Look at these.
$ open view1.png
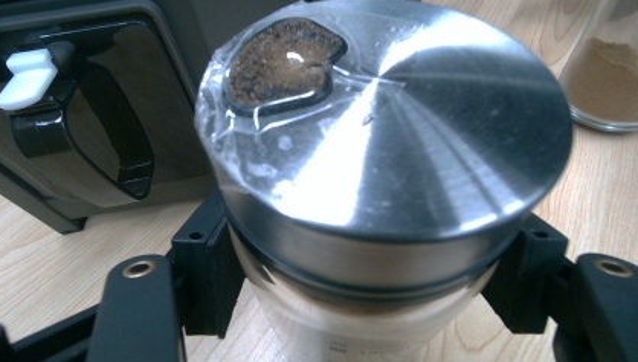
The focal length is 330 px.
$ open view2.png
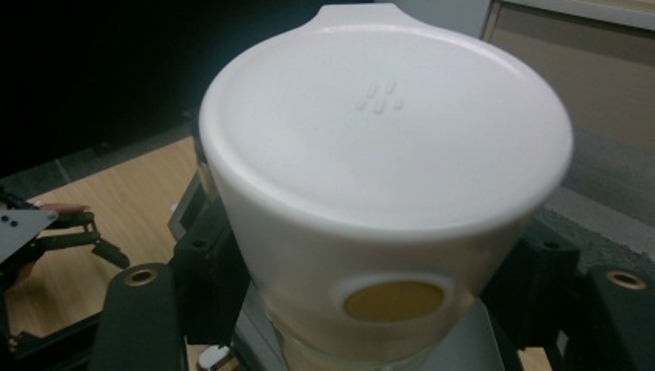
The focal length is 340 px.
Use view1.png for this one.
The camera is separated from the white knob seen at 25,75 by 7.9 centimeters.
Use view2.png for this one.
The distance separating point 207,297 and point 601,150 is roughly 193.4 centimeters.
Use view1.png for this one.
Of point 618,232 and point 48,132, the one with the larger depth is point 618,232.
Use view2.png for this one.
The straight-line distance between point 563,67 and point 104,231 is 137.6 centimeters.
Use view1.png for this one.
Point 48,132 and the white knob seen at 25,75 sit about 1.5 centimeters from each other.
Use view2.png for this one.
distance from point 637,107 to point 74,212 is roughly 154.3 centimeters
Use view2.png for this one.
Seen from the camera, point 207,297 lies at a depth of 7.3 centimeters.
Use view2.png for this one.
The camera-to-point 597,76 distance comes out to 111.2 centimeters.
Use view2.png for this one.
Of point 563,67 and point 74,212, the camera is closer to point 74,212.
